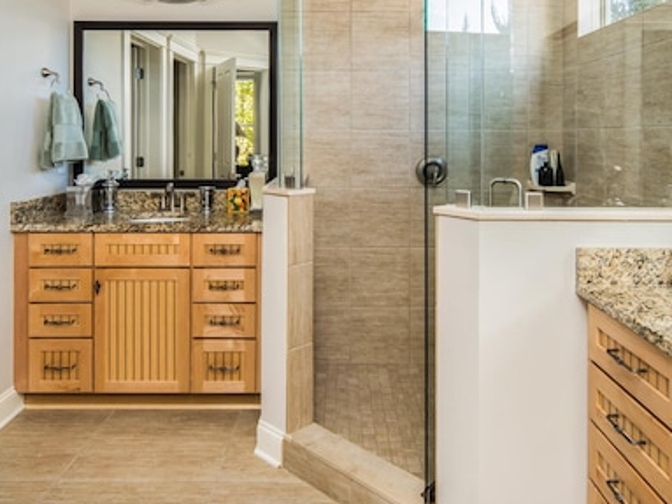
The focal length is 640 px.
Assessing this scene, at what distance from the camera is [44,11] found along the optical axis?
3.48 metres

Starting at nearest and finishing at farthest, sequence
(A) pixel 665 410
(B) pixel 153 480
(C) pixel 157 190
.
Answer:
(A) pixel 665 410 < (B) pixel 153 480 < (C) pixel 157 190

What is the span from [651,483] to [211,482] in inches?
68.4

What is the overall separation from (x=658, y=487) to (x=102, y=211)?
128 inches

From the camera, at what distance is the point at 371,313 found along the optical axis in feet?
11.5

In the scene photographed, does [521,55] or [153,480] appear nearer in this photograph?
[521,55]

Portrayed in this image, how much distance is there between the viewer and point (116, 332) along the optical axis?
3.30 metres

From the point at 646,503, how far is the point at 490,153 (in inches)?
42.0

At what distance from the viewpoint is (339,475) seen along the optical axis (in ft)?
7.77

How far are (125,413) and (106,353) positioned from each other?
32cm

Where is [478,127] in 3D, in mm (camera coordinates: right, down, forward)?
(454, -397, 2000)

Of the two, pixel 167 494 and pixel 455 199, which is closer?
pixel 455 199

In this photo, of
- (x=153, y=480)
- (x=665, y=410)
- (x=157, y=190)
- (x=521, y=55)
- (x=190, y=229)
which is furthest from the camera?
(x=157, y=190)

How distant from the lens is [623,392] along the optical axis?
1.52 meters

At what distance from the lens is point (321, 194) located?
3.34m

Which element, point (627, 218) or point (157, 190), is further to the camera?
point (157, 190)

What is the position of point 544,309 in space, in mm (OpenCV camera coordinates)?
(593, 163, 1790)

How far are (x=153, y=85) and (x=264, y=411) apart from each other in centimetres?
202

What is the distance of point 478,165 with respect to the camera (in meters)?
1.97

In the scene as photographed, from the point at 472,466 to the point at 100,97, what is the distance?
118 inches

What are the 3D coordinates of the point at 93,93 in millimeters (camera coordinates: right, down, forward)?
(-1376, -910, 3790)

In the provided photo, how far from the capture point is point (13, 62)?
3165 mm

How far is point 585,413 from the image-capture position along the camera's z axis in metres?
1.79
